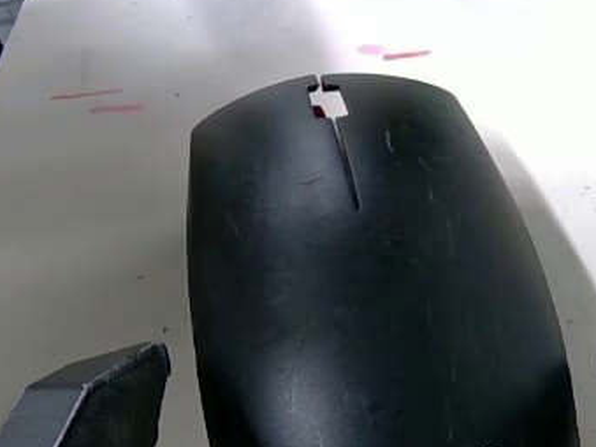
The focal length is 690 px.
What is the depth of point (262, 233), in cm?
11.5
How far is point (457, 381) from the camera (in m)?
0.095
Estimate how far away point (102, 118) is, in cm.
19.3
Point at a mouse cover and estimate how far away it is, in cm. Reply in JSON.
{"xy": [382, 398], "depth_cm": 9.4}
